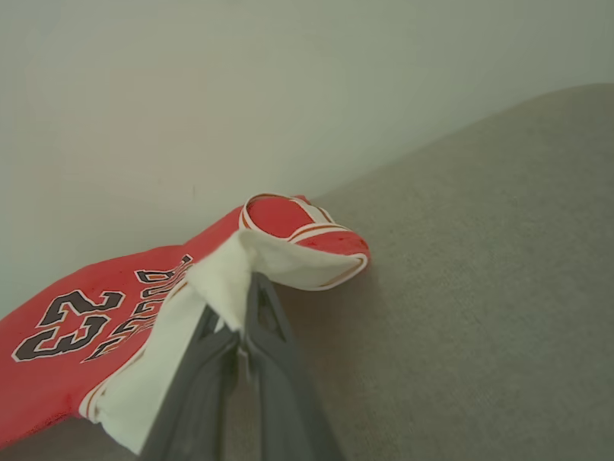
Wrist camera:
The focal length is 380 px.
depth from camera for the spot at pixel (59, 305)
~0.294 meters
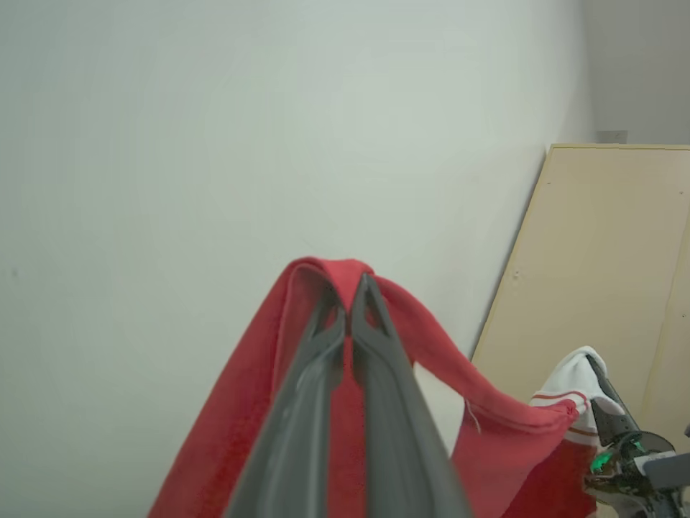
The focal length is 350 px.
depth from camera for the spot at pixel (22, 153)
~0.404 meters
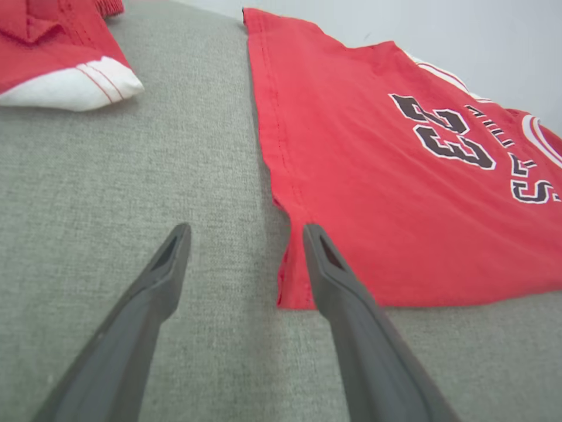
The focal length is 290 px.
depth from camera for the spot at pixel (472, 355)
~0.150 meters
